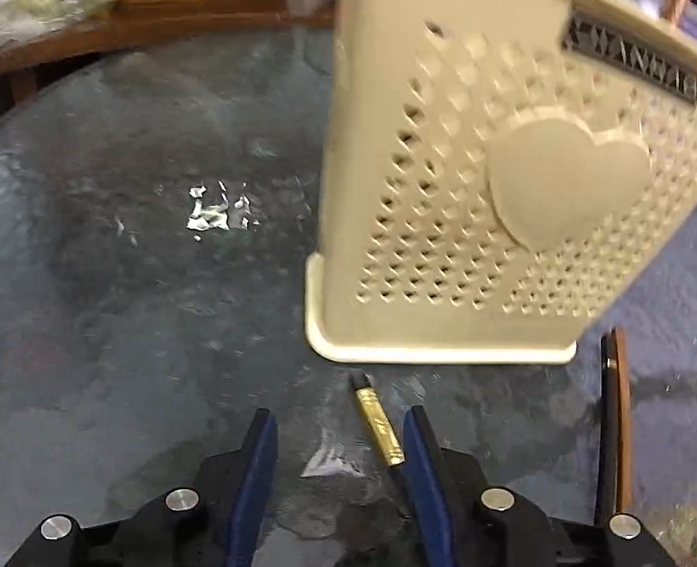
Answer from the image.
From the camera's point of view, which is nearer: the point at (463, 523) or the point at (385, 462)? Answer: the point at (463, 523)
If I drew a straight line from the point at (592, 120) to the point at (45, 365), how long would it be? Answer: approx. 219mm
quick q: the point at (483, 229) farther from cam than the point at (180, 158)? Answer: no
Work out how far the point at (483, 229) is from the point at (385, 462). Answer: approx. 90mm
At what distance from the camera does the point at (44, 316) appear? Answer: approx. 169mm
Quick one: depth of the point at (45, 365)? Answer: approx. 153mm
